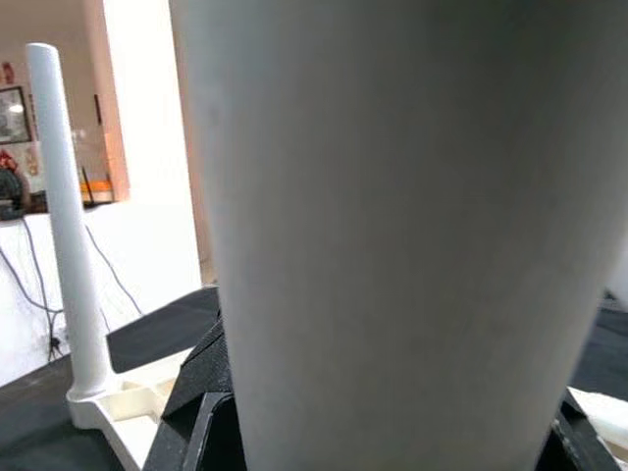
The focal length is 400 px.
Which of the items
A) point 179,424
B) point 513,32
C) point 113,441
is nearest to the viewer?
point 513,32

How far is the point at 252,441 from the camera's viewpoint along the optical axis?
0.06 metres

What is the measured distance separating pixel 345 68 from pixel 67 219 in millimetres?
442

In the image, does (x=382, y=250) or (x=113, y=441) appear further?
(x=113, y=441)

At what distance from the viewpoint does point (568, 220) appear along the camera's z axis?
0.04 m

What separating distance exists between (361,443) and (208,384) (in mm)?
28

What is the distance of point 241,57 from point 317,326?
32 millimetres

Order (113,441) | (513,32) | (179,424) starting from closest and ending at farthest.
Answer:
(513,32)
(179,424)
(113,441)

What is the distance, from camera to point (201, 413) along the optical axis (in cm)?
6.4

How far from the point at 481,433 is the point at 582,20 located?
0.167 ft

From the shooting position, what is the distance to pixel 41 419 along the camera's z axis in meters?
0.45

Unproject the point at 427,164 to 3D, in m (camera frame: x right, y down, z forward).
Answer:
(0.012, -0.007, 0.040)

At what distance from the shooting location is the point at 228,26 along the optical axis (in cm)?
4.2

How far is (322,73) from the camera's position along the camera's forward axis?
0.04m

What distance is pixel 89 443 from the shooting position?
0.41 m

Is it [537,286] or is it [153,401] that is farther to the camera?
[153,401]

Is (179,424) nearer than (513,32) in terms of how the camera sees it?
No

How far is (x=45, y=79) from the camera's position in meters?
0.38

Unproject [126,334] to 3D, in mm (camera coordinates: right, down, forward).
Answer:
(-323, 175, 683)

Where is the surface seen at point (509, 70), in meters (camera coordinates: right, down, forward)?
(0.019, -0.015, 0.037)

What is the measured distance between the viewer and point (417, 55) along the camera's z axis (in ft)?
0.12

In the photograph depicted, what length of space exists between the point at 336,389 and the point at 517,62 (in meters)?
0.04
